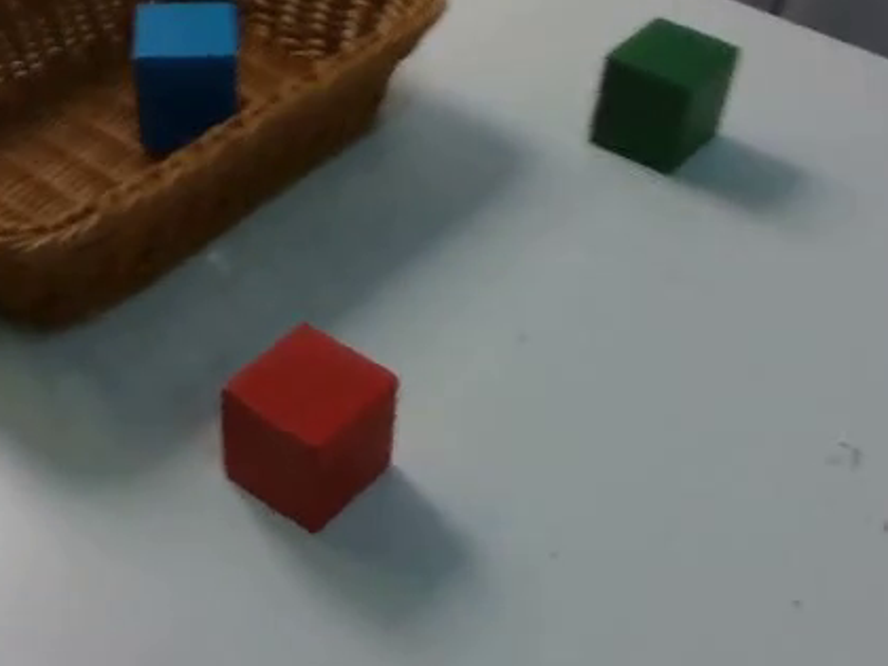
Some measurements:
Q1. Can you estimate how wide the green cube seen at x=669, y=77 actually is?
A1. 65 millimeters

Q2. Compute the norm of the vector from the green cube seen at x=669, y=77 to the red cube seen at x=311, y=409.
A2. 290 millimeters

